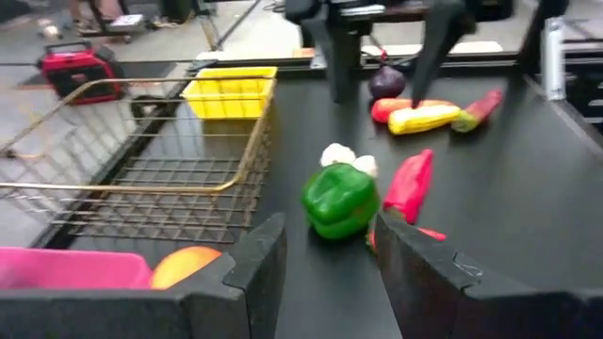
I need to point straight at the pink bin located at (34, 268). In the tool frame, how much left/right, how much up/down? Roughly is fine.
left by 29 cm; down by 14 cm
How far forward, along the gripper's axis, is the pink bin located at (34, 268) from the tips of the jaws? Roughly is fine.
about 16 cm
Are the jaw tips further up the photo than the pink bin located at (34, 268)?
yes
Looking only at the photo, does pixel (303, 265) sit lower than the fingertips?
yes
